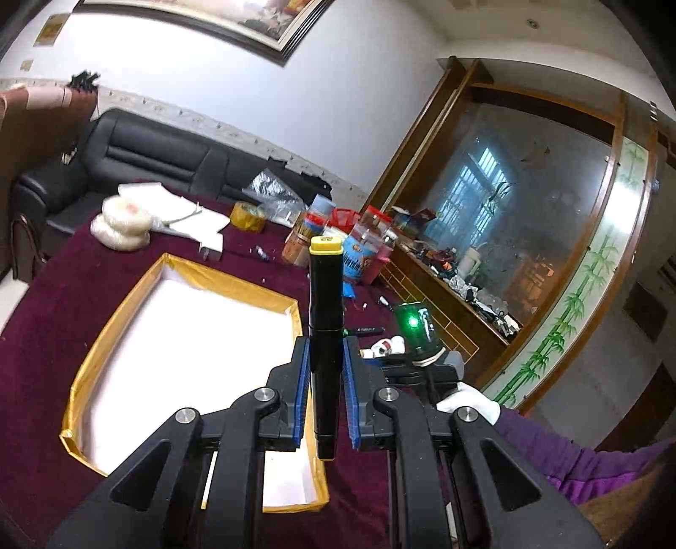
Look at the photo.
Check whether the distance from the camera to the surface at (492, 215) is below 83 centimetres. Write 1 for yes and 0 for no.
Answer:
0
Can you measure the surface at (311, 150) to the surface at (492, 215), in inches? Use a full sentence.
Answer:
The direct distance between the surface at (311, 150) and the surface at (492, 215) works out to 52.0 inches.
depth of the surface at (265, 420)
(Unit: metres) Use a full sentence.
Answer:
The surface at (265, 420) appears at a camera distance of 0.069 metres.
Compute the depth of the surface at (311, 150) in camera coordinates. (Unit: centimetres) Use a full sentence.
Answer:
The surface at (311, 150) has a depth from the camera of 176.9 centimetres.
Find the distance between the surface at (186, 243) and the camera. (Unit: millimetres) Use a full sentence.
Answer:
The range from the camera to the surface at (186, 243) is 474 millimetres.
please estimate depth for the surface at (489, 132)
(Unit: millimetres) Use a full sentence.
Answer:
Relative to the camera, the surface at (489, 132) sits at a depth of 1309 millimetres.
